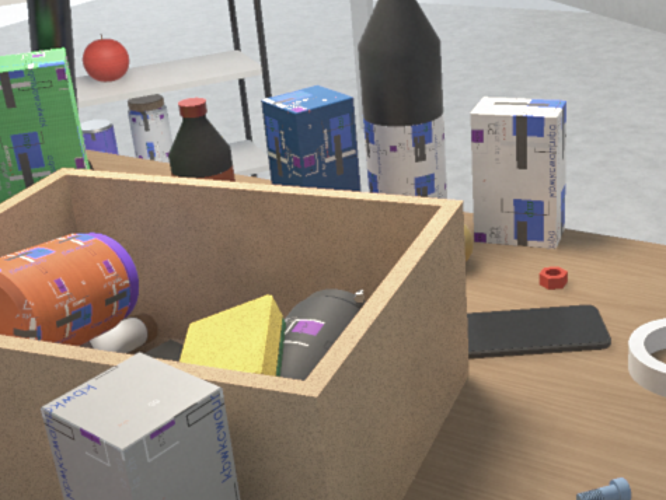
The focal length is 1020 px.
1. Distance of the nut @ (x=553, y=278) from the lens? In millimetres, please. A rough figure will do.
1037 mm
2. Which is closer: point (x=373, y=380), point (x=466, y=214)?
point (x=373, y=380)
3. What's the camera depth reading for the bolt @ (x=606, y=495)? In millimetres, please. A rough figure will do.
727 mm
4. Is point (x=194, y=172) set back farther from the camera than the jar @ (x=46, y=292)?
yes
5. Looking at this photo, what's the depth of point (x=396, y=499)? In millimetres, please. A rough figure will do.
751 mm
6. Work out how far point (x=341, y=329) is from the camera's viewpoint. In millimetres, please. A rough figure will do.
795 mm
7. depth from camera for point (x=323, y=313)
In millimetres, please. A rough figure will do.
807 mm
8. Quick one: depth of point (x=293, y=247)? In millimetres, please. A rough figure will do.
911 mm
